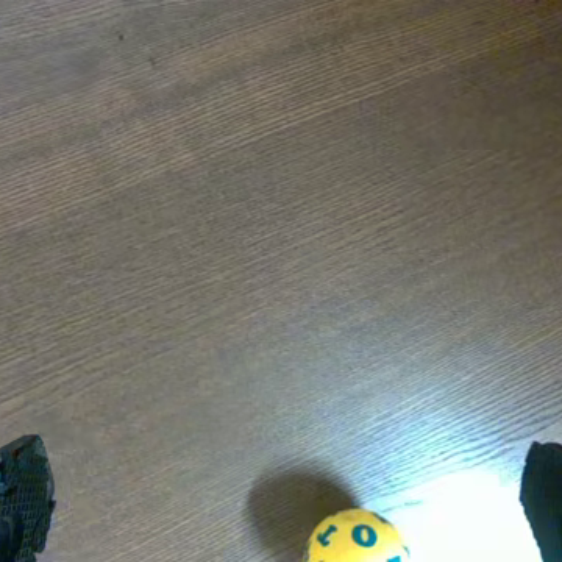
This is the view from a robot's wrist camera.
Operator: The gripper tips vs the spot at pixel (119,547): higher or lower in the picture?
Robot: The gripper tips are higher in the picture.
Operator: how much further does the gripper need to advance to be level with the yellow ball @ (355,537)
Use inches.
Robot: The forward offset of the yellow ball @ (355,537) from the gripper's fingertips along the gripper's pointing direction is 5.0 in.
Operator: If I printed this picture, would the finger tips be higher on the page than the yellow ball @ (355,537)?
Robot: Yes.
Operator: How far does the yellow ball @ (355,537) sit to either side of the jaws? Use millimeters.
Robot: Laterally, the yellow ball @ (355,537) lies away from the gripper tips by 34 mm to the right.
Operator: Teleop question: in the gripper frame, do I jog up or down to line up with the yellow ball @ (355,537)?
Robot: To aim directly at the yellow ball @ (355,537), the end effector must shift, in its own frame, down.
